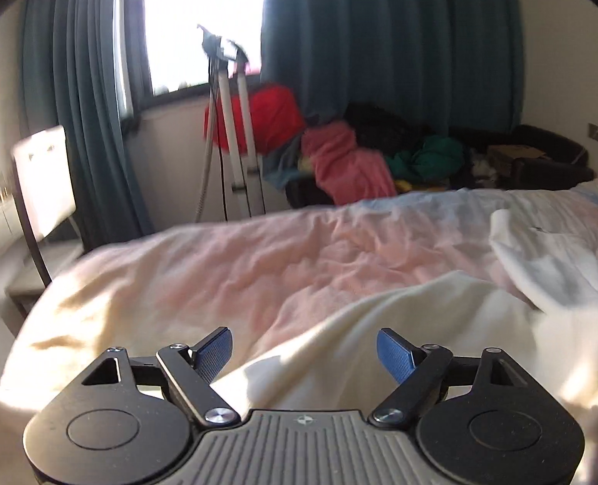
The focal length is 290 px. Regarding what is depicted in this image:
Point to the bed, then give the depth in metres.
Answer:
(264, 265), 0.381 metres

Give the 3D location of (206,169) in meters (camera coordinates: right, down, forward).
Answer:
(-0.339, -0.274, 1.000)

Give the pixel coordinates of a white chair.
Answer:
(41, 176)

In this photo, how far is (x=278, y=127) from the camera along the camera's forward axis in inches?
43.42

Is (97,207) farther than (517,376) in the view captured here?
Yes

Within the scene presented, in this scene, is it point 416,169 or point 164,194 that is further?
point 164,194

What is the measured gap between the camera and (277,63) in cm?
118.1

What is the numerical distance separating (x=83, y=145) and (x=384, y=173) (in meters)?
1.527

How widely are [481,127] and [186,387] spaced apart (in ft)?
6.501

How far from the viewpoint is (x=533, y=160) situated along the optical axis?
0.873 meters

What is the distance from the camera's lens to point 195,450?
0.048m

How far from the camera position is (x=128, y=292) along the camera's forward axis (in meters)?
0.318

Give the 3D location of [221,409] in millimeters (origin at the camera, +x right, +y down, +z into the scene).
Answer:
(-20, 41, 62)

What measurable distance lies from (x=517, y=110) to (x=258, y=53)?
168.2cm

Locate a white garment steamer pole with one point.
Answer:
(241, 134)

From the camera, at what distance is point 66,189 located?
90.7 cm

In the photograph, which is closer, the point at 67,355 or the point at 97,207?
the point at 67,355

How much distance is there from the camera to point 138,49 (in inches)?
45.63

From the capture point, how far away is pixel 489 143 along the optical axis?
140.3 centimetres

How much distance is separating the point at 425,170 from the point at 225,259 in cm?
92.1
